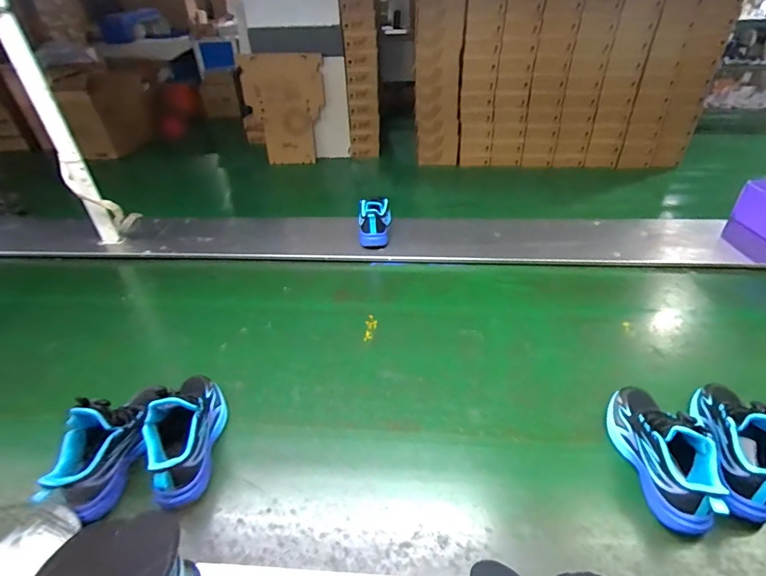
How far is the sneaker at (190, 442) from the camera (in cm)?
72.9
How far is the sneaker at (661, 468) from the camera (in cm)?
69.4
